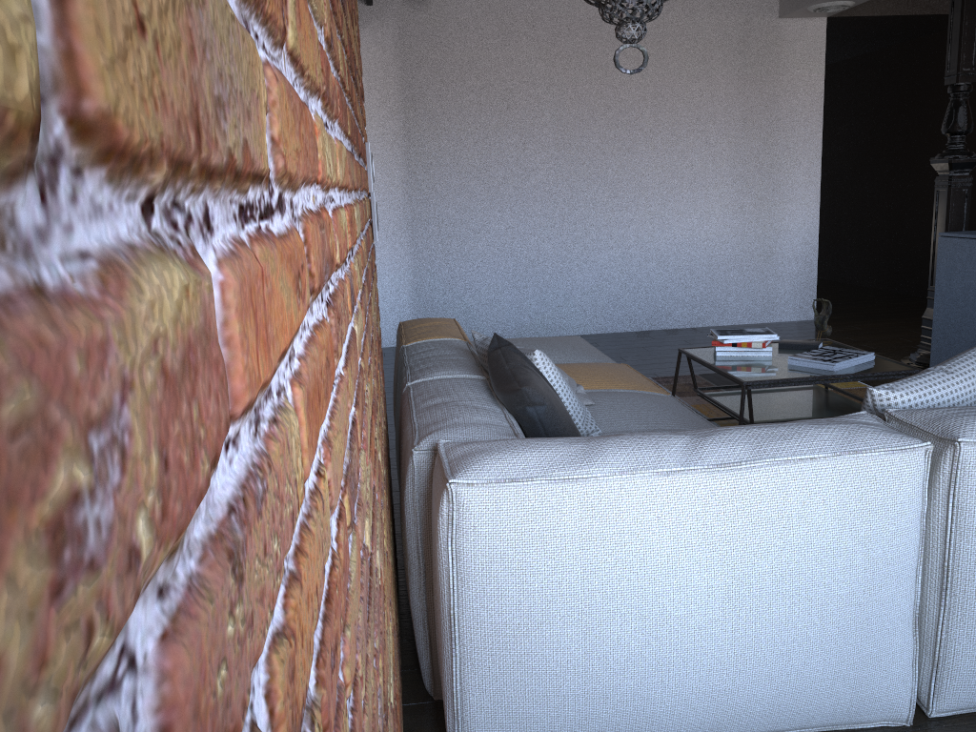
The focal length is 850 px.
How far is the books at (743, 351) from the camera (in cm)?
393.2
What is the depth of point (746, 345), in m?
3.92
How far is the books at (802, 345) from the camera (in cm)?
397.7
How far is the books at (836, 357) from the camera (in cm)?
363.6
